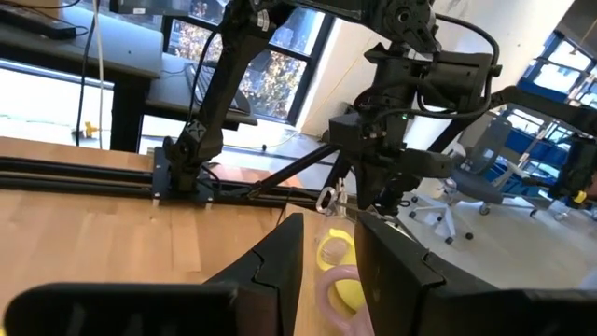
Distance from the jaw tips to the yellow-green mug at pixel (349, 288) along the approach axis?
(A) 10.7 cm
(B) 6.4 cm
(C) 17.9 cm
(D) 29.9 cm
(C) 17.9 cm
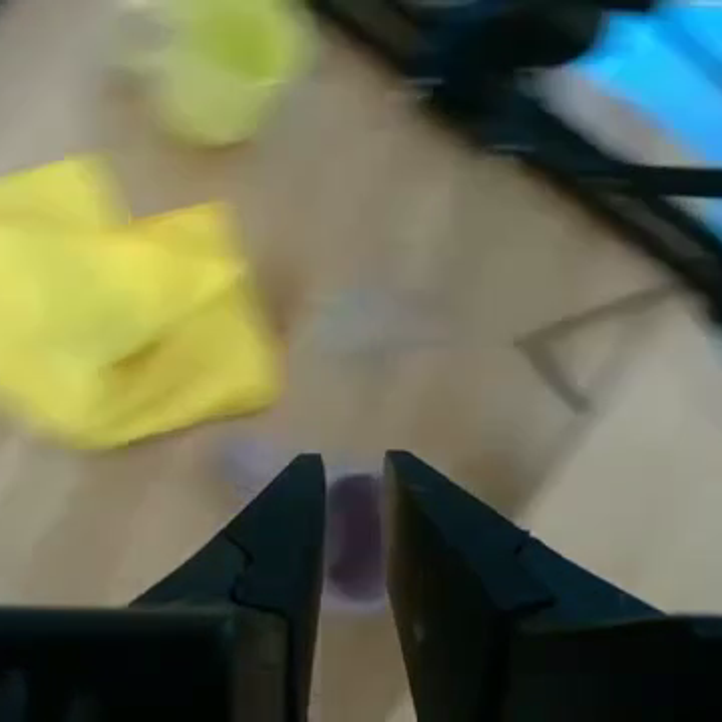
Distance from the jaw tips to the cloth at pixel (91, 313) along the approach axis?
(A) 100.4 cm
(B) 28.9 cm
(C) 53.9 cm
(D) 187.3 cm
(B) 28.9 cm
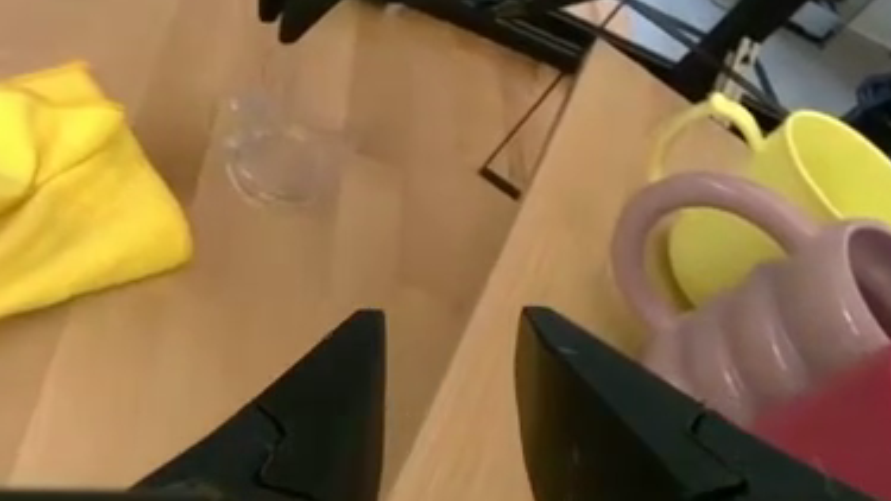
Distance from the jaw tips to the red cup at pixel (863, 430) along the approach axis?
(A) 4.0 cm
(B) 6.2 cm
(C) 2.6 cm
(B) 6.2 cm
